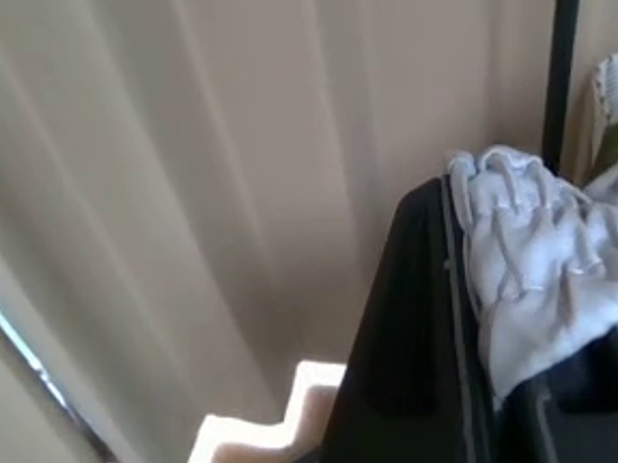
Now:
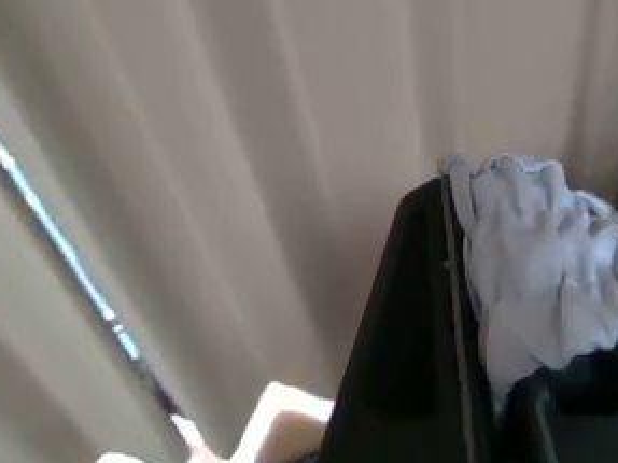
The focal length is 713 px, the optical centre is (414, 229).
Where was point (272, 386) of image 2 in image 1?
[208, 420]
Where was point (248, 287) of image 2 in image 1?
[180, 320]
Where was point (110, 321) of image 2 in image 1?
[37, 370]
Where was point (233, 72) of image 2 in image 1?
[150, 99]
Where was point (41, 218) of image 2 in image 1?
out of view
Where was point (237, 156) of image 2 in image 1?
[160, 184]
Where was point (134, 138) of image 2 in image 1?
[49, 175]
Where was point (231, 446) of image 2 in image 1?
out of view
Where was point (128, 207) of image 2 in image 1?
[47, 247]
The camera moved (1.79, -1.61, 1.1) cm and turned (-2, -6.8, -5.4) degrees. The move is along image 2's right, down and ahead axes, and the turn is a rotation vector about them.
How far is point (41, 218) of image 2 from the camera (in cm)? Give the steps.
Same point in image 1: out of view, so can't triangulate
Estimated depth ≈ 68.6 cm
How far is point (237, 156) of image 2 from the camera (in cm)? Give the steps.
Same point in image 1: (160, 184)
Lens distortion: small
Corrected for the turn = (160, 184) rotated by (2, 6.8, 5.4) degrees = (257, 142)
Shift in x = 257 − 237 = 20 px
Pixels from centre = 257 − 414 = -157 px
Depth = (focal length × move right − pixels from centre × move ahead) / shift = (713 × 1.79 − (-157) × 1.1) / 20 = (1276.27 − (-172.7)) / 20 = 1448.97 / 20 = 72.4 cm
